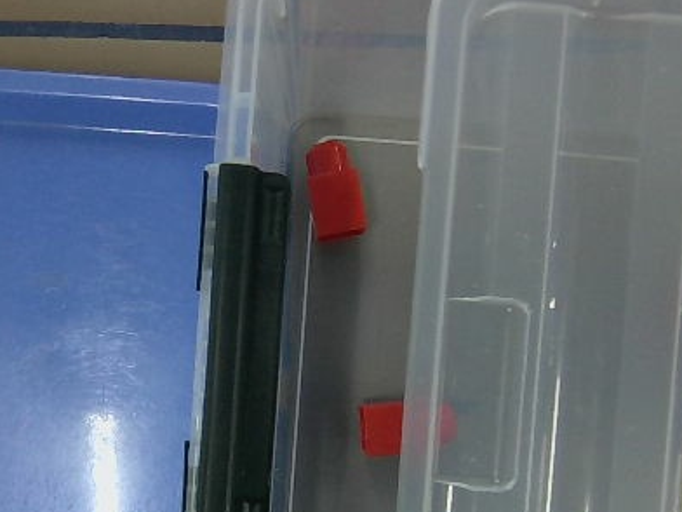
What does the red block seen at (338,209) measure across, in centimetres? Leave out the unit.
3.2
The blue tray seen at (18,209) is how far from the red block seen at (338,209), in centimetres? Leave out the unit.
20.8
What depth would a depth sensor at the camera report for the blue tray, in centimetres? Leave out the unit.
52.0
